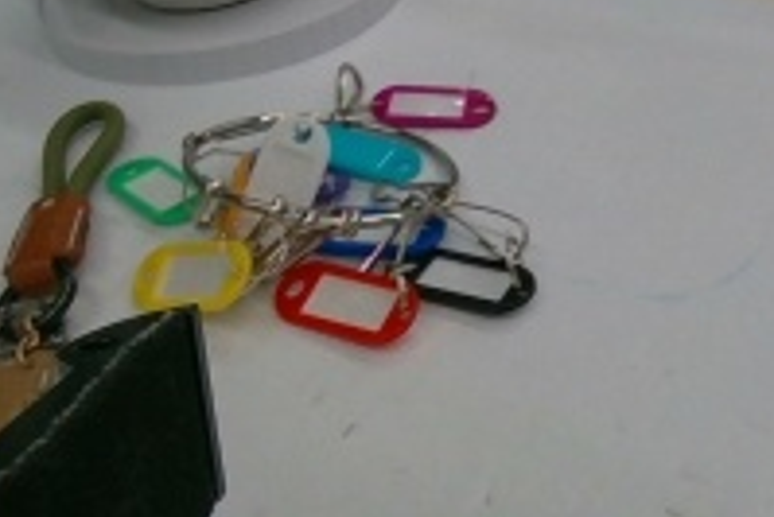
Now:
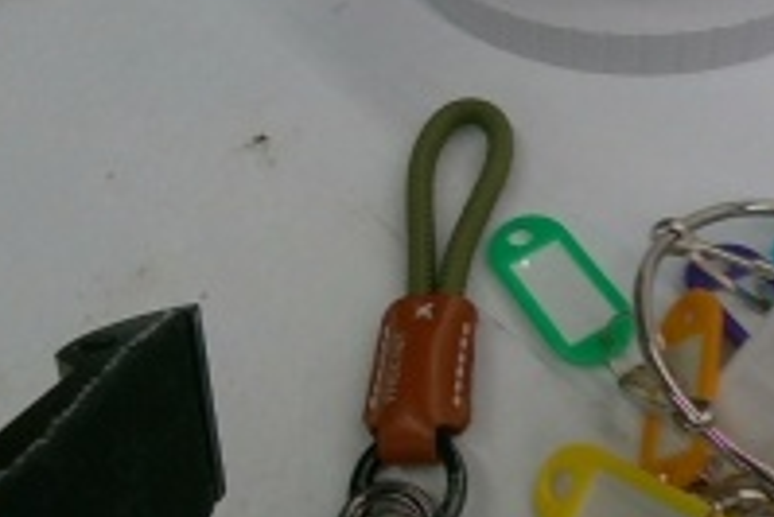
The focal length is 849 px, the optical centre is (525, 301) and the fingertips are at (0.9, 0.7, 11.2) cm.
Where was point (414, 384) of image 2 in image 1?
[38, 241]
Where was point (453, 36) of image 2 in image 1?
[89, 84]
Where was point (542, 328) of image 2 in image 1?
[144, 210]
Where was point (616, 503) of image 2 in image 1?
[182, 269]
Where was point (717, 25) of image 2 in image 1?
[266, 36]
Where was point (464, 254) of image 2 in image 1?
[86, 180]
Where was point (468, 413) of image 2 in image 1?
[82, 255]
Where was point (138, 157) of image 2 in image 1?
out of view
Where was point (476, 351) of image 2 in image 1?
[92, 227]
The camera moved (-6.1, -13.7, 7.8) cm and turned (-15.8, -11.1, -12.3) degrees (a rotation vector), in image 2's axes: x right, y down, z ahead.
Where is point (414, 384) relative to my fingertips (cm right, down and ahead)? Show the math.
Match in image 1: (38, 241)
Lens distortion: small
With the camera's turn undone = (38, 241) rotated by (15.8, 11.1, 12.3) degrees = (258, -75)
Disparity in y = -75 − 384 = -459 px
Pixels from centre = -75 − 301 = -376 px
Depth = (focal length × move down − pixels from centre × move ahead) / disparity = (849 × (-13.7) − (-376) × 7.8) / (-459) = (-11631.3 − (-2932.8)) / (-459) = -8698.5 / (-459) = 19.0 cm
Right of the camera = (x − centre x) × depth / focal length = (414 − 525) × 19.0 / 849 = -2.5 cm
Down from the camera = (y − centre y) × depth / focal length = (384 − 301) × 19.0 / 849 = 1.9 cm
Offset = (right, down, depth) − fingertips = (-2.5, 1.9, 19.0) − (0.9, 0.7, 11.2) = (-3.4, 1.2, 7.8) cm
Between the fingers? no
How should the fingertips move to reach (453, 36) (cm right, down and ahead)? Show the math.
Match in image 1: (89, 84)
Lens distortion: small
With the camera's turn undone = (89, 84) rotated by (15.8, 11.1, 12.3) degrees = (322, -242)
Disparity in y = -242 − 36 = -278 px
Pixels from centre = -242 − 301 = -543 px
Depth = (focal length × move down − pixels from centre × move ahead) / disparity = (849 × (-13.7) − (-543) × 7.8) / (-278) = (-11631.3 − (-4235.4)) / (-278) = -7395.9 / (-278) = 26.6 cm
Right of the camera = (x − centre x) × depth / focal length = (453 − 525) × 26.6 / 849 = -2.3 cm
Down from the camera = (y − centre y) × depth / focal length = (36 − 301) × 26.6 / 849 = -8.3 cm
Offset = (right, down, depth) − fingertips = (-2.3, -8.3, 26.6) − (0.9, 0.7, 11.2) = (-3.2, -9.0, 15.4) cm
Between the fingers? no
